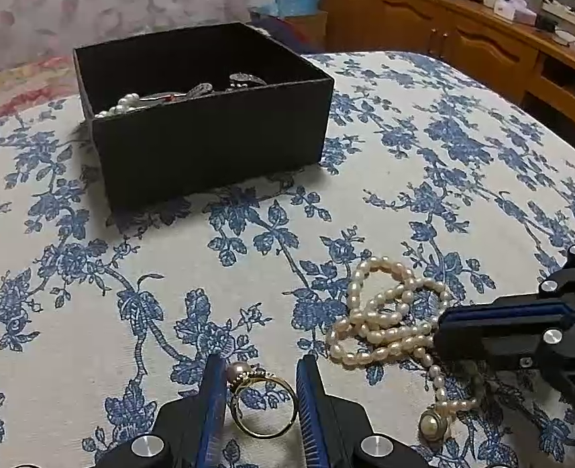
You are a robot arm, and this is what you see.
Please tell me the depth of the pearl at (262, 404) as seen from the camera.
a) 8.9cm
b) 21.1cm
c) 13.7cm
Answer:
c
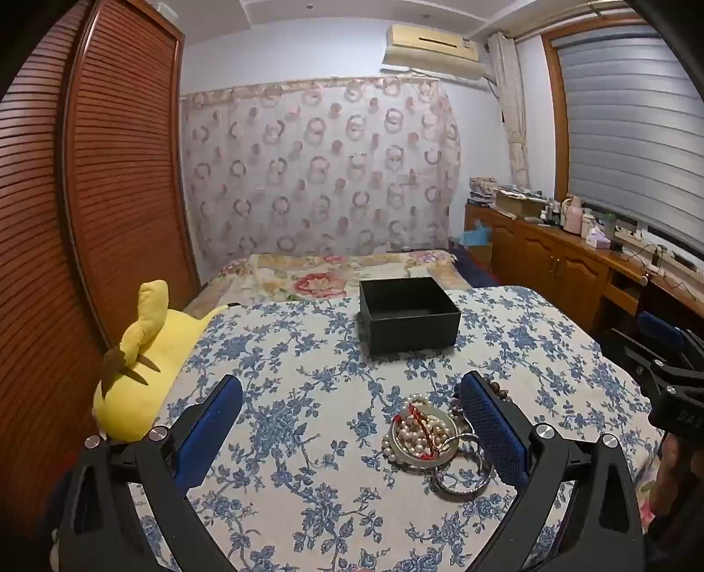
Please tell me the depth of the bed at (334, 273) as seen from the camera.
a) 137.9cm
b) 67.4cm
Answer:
a
